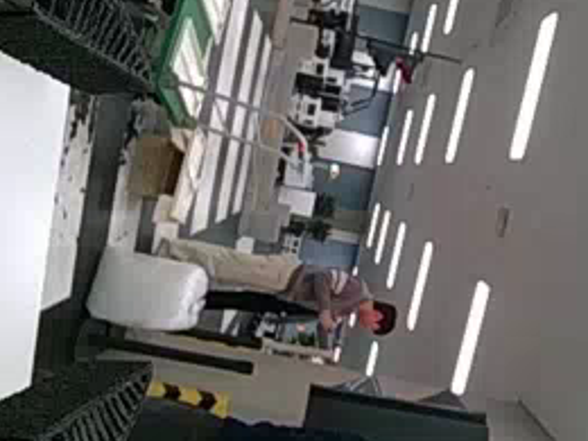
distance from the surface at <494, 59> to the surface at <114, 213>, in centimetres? About 483.0 centimetres, straight-line.
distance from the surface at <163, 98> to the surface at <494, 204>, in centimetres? About 339.9 centimetres, straight-line.
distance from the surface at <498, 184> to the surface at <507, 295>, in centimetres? About 125.3 centimetres, straight-line.
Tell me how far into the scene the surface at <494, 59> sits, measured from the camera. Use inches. I'd say 222.4 inches.
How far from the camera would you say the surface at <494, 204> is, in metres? About 4.661 metres from the camera.
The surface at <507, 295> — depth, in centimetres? Approximately 388.8 centimetres.
